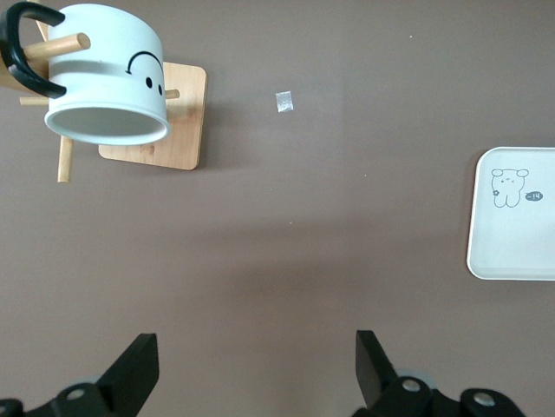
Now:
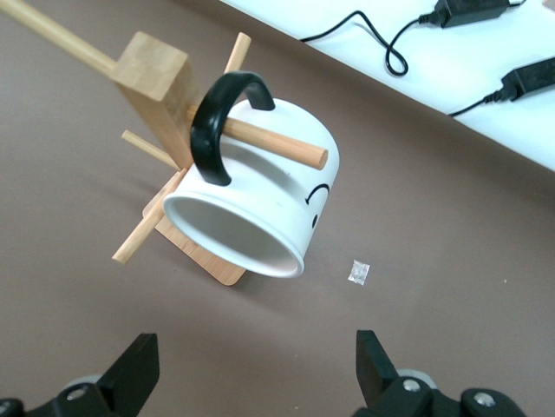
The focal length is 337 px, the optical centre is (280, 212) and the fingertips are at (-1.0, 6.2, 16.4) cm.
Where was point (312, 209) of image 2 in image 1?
[138, 75]
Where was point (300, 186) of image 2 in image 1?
[115, 64]
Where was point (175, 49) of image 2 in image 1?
out of view
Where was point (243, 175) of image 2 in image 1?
[71, 80]
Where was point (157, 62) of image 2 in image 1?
out of view
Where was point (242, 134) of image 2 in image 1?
[36, 54]
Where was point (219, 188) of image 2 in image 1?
[63, 97]
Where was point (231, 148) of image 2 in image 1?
[52, 66]
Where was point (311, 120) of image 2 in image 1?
[96, 9]
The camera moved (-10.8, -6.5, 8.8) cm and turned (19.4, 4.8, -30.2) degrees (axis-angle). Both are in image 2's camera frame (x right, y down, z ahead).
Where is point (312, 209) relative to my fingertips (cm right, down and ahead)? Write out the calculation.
In image 1: (138, 75)
Lens distortion: small
Corrected for the turn = (138, 75) rotated by (-19.4, -4.8, 30.2) degrees = (176, 135)
Parallax in x = 176 - 312 = -136 px
Pixels from centre = 176 - 280 = -104 px
Depth = (focal length * move right - pixels from centre * move ahead) / parallax = (337 * (-10.8) - (-104) * 8.8) / (-136) = (-3639.6 - (-915.2)) / (-136) = -2724.4 / (-136) = 20.0 cm
Right of the camera = (x - centre x) * depth / focal length = (312 - 280) * 20.0 / 337 = 1.9 cm
Down from the camera = (y - centre y) * depth / focal length = (209 - 212) * 20.0 / 337 = -0.2 cm
From the fingertips = (right, down, depth) - fingertips = (1.9, -0.2, 20.0) - (-1.0, 6.2, 16.4) = (2.9, -6.4, 3.6) cm
Would closing now pinch that exact spot? no
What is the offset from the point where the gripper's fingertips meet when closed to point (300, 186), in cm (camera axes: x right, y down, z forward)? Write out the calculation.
In image 1: (115, 64)
Lens distortion: small
Corrected for the turn = (115, 64) rotated by (-19.4, -4.8, 30.2) degrees = (164, 117)
Parallax in x = 164 - 300 = -136 px
Pixels from centre = 164 - 280 = -116 px
Depth = (focal length * move right - pixels from centre * move ahead) / parallax = (337 * (-10.8) - (-116) * 8.8) / (-136) = (-3639.6 - (-1020.8)) / (-136) = -2618.8 / (-136) = 19.3 cm
Right of the camera = (x - centre x) * depth / focal length = (300 - 280) * 19.3 / 337 = 1.1 cm
Down from the camera = (y - centre y) * depth / focal length = (186 - 212) * 19.3 / 337 = -1.5 cm
From the fingertips = (right, down, depth) - fingertips = (1.1, -1.5, 19.3) - (-1.0, 6.2, 16.4) = (2.1, -7.7, 2.9) cm
Would closing now pinch that exact spot? no
